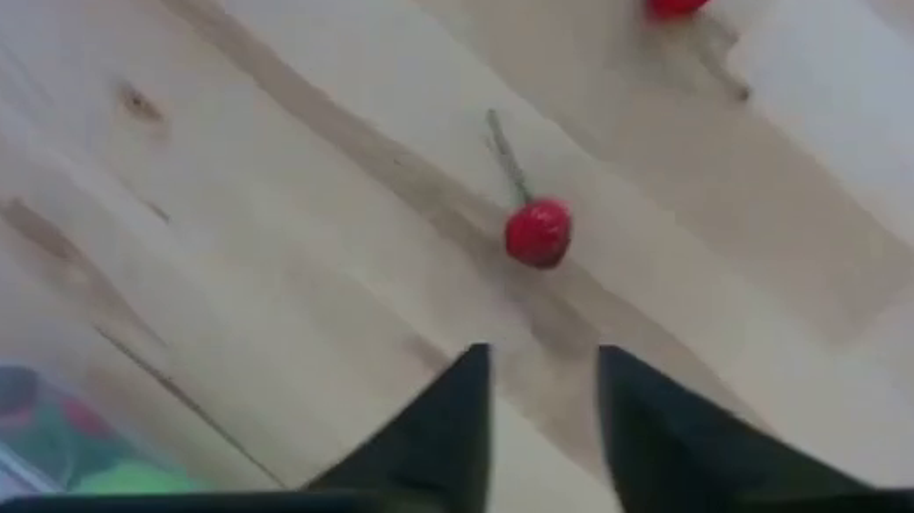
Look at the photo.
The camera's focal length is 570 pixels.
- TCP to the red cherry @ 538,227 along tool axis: 0.082 m
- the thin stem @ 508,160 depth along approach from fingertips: 0.102 m
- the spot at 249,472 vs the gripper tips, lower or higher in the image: Lower
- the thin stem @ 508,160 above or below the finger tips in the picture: Above
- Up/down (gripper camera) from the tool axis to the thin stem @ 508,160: Up
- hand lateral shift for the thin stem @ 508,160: Left by 0.009 m
